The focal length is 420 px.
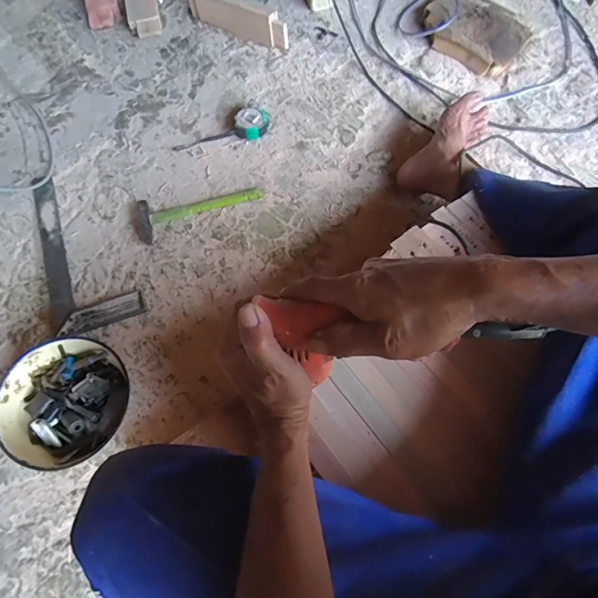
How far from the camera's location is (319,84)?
0.93 m

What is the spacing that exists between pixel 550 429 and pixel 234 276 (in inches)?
20.88

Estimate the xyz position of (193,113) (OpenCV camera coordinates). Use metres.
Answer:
(-0.227, -0.399, 0.901)

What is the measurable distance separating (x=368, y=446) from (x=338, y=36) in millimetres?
904

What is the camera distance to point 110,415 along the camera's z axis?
1.988ft

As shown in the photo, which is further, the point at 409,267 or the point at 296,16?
the point at 296,16

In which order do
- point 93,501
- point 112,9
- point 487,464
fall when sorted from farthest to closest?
1. point 112,9
2. point 487,464
3. point 93,501

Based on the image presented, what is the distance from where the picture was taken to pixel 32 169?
2.798 ft

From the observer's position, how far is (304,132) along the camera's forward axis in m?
0.88

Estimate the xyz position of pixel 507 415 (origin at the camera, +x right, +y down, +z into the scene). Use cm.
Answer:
(26.5, 14.8, 53.3)

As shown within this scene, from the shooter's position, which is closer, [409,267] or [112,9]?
[409,267]

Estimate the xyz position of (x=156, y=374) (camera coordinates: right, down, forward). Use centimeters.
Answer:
(-24.0, 12.8, 70.6)

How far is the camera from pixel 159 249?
78.7 centimetres

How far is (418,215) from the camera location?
82.2 cm

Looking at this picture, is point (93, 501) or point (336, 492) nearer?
point (93, 501)

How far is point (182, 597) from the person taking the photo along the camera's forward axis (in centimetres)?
31.9

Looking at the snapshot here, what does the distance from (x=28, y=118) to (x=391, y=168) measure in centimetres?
78.5

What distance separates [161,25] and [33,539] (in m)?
1.09

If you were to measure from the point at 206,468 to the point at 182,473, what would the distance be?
22 mm

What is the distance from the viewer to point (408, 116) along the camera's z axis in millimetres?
894

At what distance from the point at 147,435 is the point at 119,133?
0.62 metres

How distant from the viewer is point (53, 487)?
636mm

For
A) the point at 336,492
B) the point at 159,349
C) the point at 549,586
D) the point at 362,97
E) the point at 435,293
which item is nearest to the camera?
the point at 435,293
